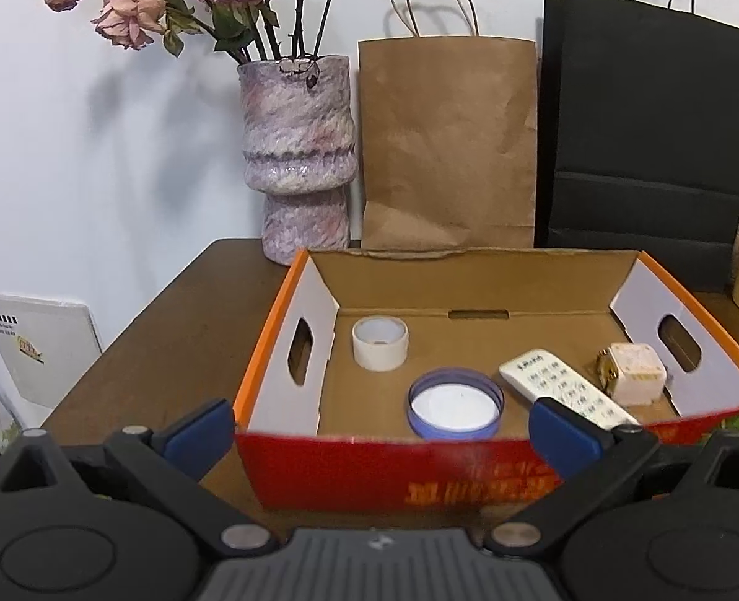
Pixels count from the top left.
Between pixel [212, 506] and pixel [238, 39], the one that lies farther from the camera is pixel [238, 39].
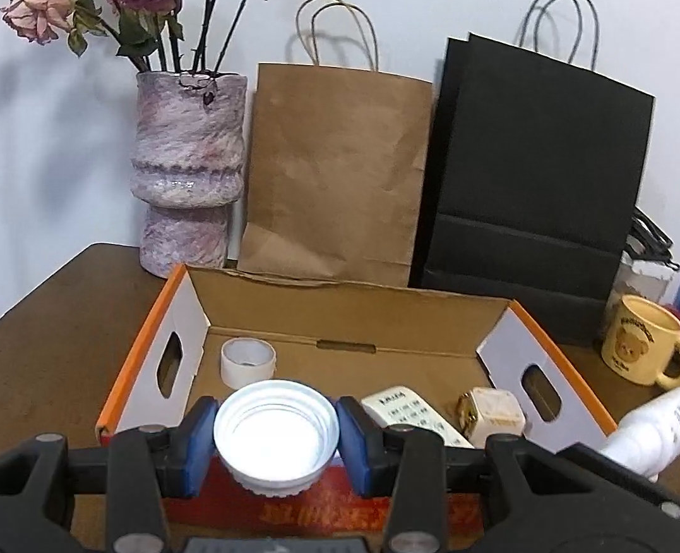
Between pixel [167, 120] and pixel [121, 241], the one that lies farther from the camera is pixel [121, 241].
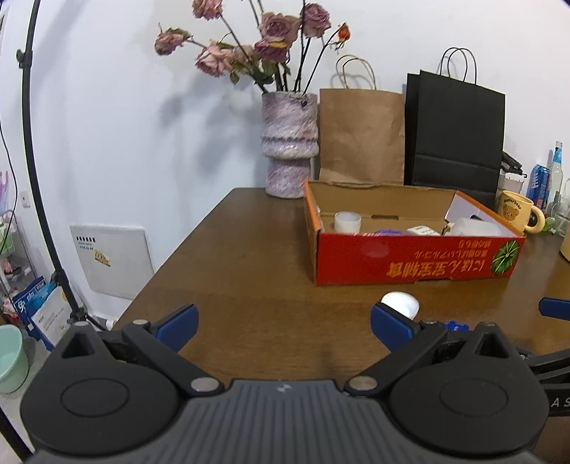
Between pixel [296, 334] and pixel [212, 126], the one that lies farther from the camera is pixel [212, 126].
